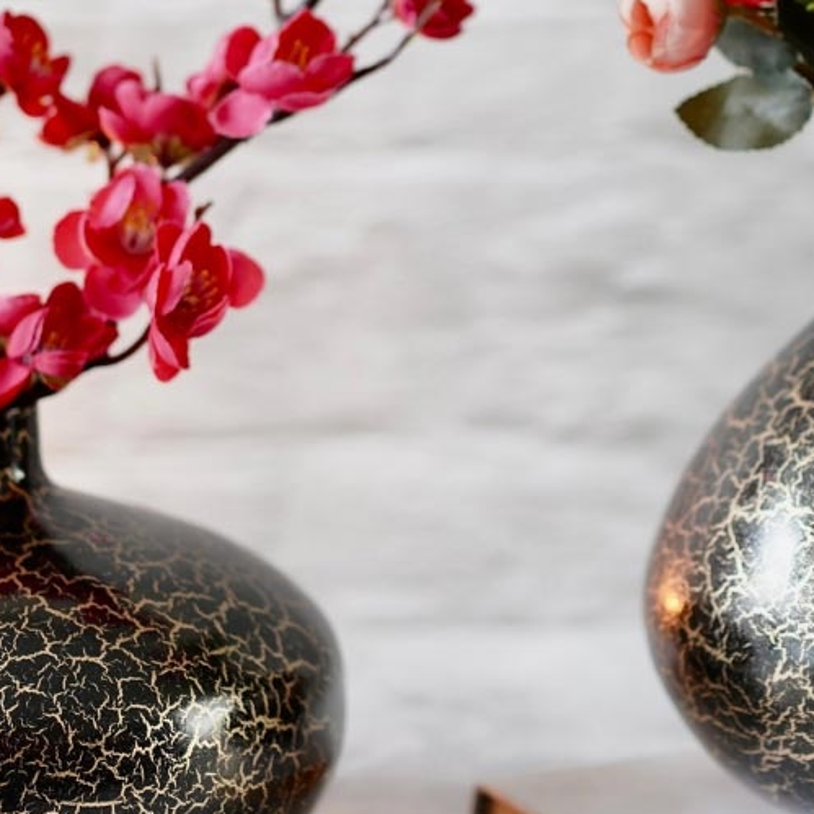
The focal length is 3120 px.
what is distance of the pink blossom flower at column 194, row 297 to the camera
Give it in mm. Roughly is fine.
~828 millimeters

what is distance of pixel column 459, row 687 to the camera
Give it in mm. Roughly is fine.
~1138 millimeters

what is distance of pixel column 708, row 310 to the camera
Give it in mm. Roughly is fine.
~1132 millimeters

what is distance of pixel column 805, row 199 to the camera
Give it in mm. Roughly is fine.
~1128 millimeters

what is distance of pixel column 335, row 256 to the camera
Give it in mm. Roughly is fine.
~1124 millimeters

